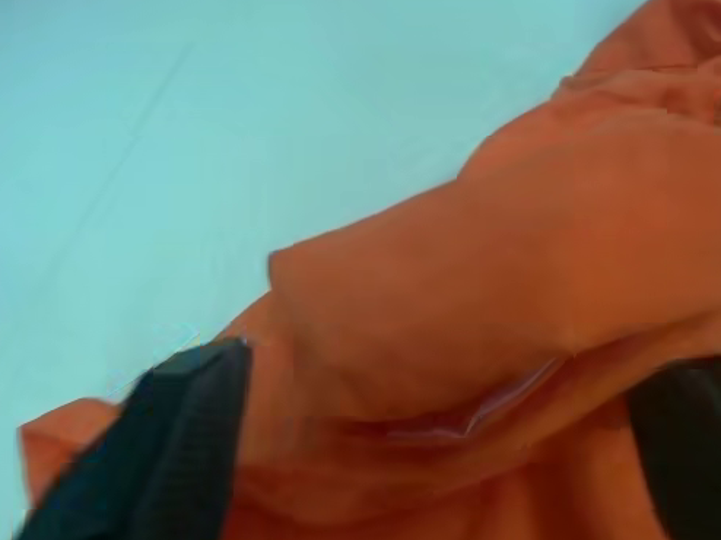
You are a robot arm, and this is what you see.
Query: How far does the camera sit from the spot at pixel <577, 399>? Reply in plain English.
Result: 8.2 cm from the camera.
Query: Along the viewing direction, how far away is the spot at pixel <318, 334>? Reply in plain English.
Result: About 8.9 cm.
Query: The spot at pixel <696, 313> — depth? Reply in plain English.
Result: About 7.9 cm from the camera.
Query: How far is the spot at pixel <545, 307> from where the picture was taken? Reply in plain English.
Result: That's 7.7 cm.
